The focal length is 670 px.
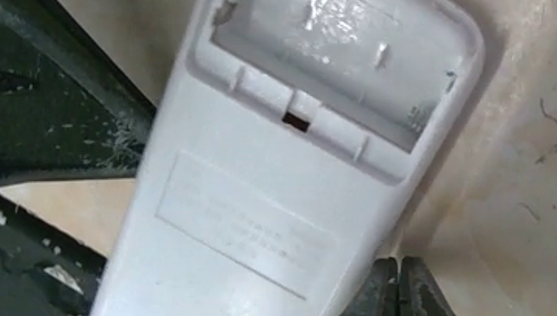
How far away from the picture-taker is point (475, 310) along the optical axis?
0.477 ft

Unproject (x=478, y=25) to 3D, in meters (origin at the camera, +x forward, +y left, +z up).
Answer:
(0.127, -0.039, 0.026)

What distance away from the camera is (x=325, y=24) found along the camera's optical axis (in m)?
0.132

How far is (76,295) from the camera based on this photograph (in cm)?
21.1

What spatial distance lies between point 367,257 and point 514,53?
0.051 meters

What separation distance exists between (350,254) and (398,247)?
0.019m

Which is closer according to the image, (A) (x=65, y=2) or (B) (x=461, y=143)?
(B) (x=461, y=143)

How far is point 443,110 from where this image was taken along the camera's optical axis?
12.2cm

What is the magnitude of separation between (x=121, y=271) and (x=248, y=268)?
0.033 metres

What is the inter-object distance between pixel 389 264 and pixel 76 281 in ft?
0.359

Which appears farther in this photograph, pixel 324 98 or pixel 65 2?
pixel 65 2

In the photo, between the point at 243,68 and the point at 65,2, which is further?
the point at 65,2

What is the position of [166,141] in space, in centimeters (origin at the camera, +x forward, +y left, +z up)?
(14.9, 2.3, 0.3)

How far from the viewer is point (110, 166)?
160mm

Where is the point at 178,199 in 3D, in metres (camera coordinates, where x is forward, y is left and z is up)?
(0.151, 0.020, -0.009)

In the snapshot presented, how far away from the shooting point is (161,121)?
14.9cm

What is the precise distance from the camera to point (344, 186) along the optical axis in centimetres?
13.3

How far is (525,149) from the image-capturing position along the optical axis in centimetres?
12.9

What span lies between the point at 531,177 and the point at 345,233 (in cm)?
4.0

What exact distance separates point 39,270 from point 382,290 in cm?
13.3

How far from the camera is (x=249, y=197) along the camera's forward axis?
0.470 ft
